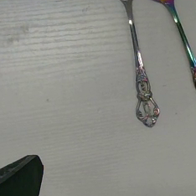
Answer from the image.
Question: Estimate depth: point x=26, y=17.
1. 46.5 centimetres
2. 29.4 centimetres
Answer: 2. 29.4 centimetres

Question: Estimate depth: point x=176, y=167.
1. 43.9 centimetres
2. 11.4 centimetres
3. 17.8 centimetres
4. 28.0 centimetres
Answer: 4. 28.0 centimetres

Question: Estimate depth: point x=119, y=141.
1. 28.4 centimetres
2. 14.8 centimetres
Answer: 1. 28.4 centimetres

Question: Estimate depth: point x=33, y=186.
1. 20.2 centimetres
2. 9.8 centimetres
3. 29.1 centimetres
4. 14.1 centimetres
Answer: 4. 14.1 centimetres

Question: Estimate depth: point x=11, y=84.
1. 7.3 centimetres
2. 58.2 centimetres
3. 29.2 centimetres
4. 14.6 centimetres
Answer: 3. 29.2 centimetres

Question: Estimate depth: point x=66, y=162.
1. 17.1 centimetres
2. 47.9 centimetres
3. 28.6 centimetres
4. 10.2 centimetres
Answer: 3. 28.6 centimetres

